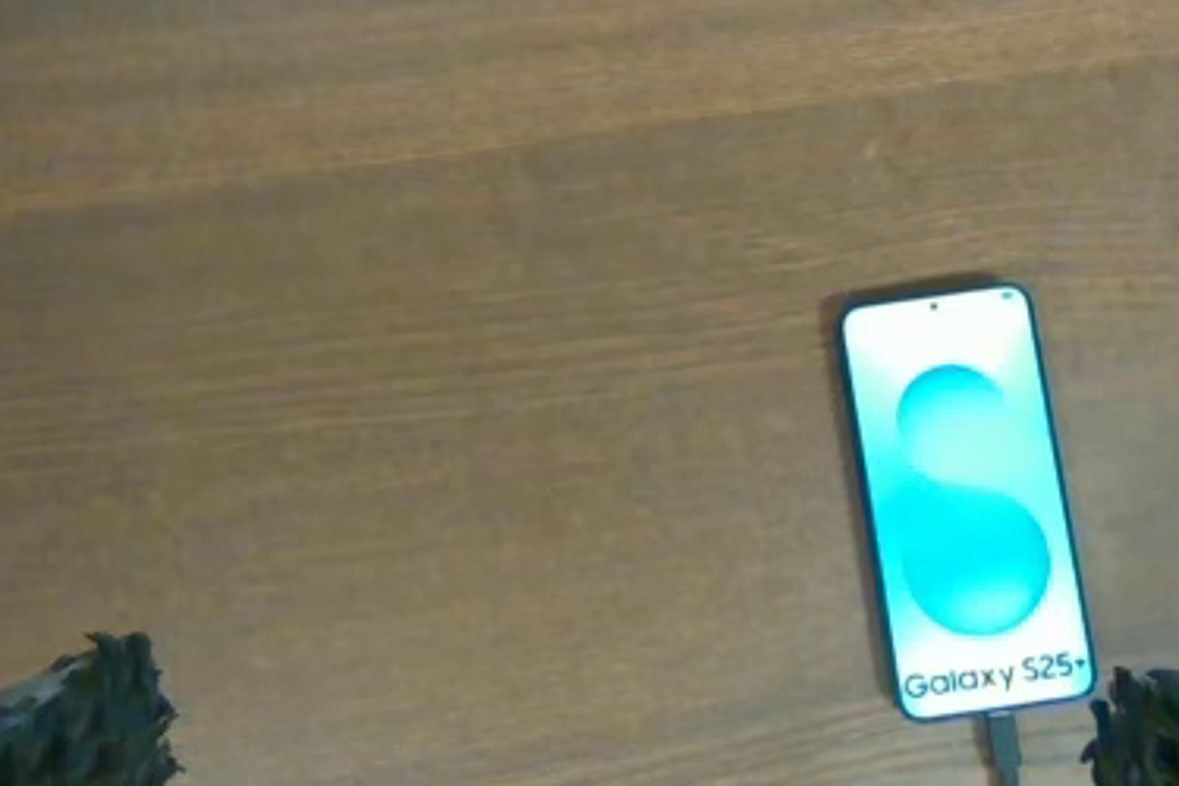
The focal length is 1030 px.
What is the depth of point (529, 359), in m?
0.406
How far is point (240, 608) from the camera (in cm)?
39.3
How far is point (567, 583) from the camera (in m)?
0.395
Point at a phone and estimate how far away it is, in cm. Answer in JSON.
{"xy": [941, 350], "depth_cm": 39.5}
